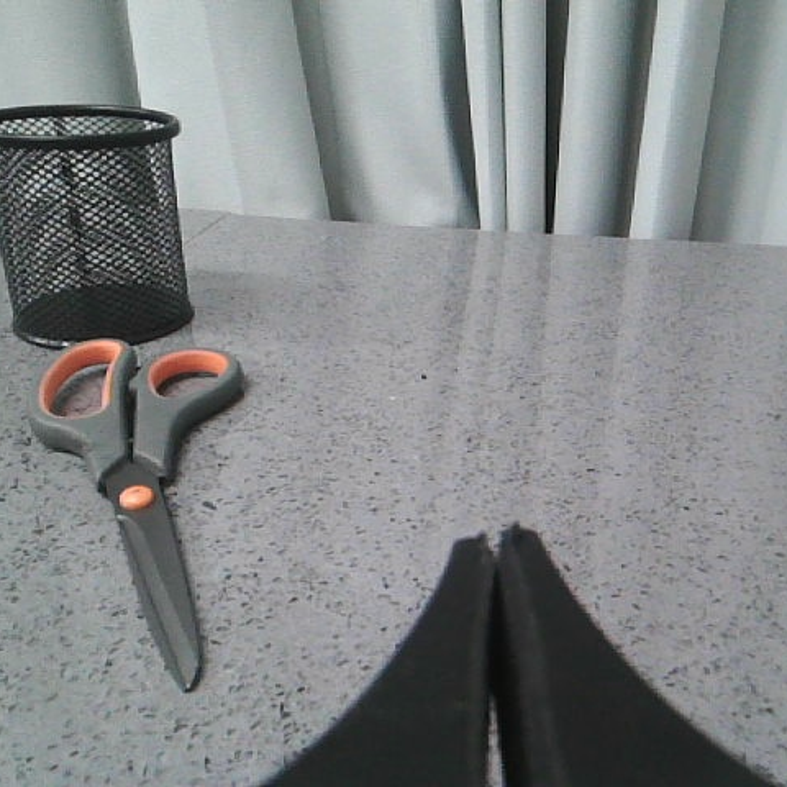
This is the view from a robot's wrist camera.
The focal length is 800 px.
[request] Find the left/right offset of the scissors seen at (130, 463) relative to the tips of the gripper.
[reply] Left 12.6 centimetres
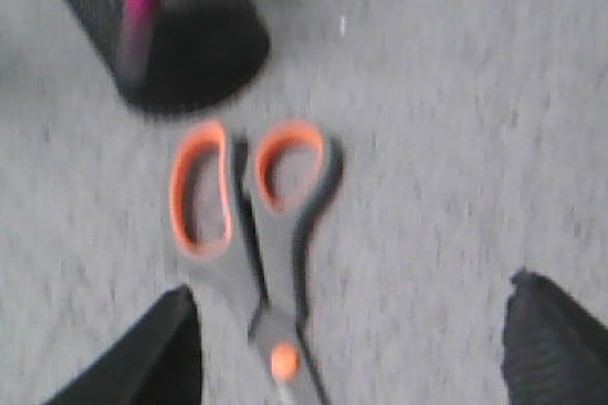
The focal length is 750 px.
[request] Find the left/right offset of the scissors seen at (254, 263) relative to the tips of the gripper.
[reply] Left 3.9 centimetres
